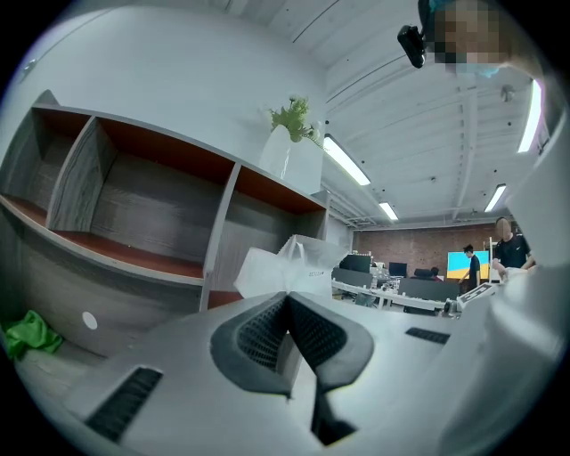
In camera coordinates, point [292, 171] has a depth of 46.2 cm.
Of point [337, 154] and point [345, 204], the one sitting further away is point [345, 204].
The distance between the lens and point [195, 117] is 26.8 cm.
